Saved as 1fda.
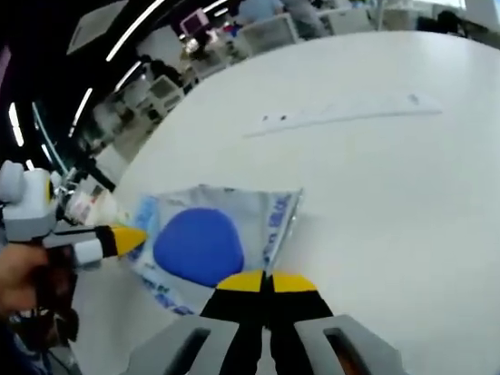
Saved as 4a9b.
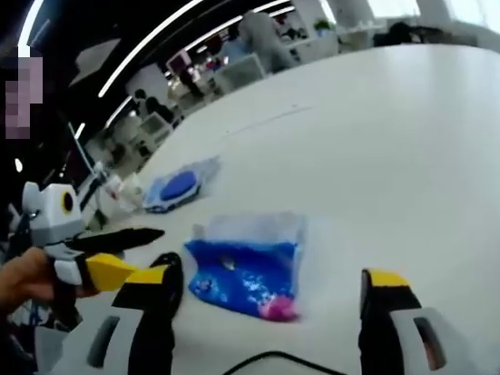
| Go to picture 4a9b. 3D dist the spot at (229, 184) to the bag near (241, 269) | 174 mm |
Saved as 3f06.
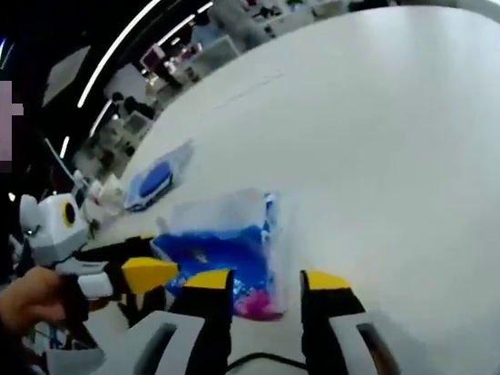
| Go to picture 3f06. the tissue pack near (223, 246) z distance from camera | 149 mm |
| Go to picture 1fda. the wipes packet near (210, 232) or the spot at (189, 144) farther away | the spot at (189, 144) |
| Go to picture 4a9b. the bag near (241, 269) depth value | 185 mm |
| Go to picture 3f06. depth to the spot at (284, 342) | 102 mm |
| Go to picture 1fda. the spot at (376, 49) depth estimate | 311 mm |
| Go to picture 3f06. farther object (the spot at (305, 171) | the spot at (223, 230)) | the spot at (305, 171) |
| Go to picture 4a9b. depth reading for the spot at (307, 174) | 258 mm |
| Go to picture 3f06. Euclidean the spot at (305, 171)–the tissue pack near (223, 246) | 104 mm |
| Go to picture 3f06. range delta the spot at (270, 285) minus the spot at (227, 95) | -344 mm |
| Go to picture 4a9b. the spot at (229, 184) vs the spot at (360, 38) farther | the spot at (360, 38) |
